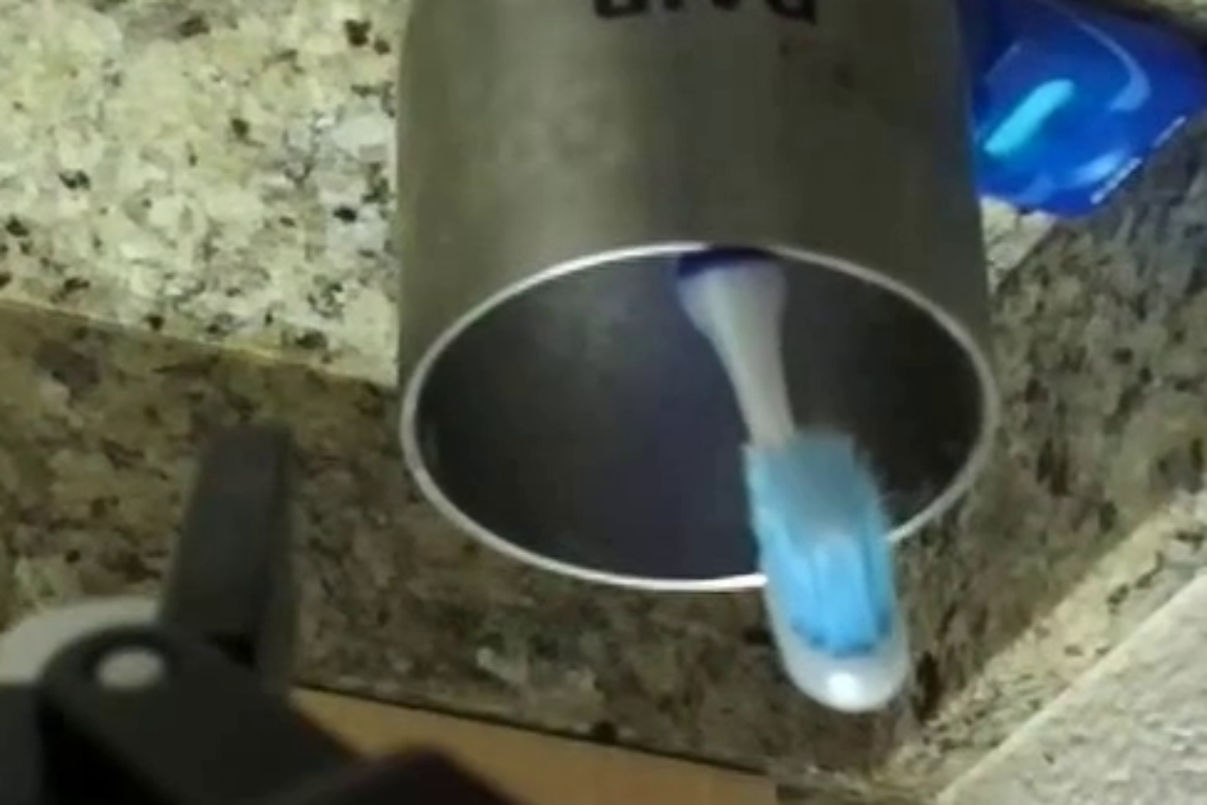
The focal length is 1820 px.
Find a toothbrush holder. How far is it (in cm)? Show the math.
Pixel: (692, 55)
Opposite edges: (396, 193), (976, 182)
Apparent size = √((976 − 396)² + (193 − 182)²) = 580 px
Real size ≈ 7.9 cm
Distance from the camera = focal length × real size ÷ apparent size = 1820 × 7.9 ÷ 580 = 24.8 cm
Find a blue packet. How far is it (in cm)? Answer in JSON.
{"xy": [1084, 95], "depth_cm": 30.8}
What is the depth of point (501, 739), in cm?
36.7
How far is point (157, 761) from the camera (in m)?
0.106
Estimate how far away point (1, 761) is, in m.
0.113
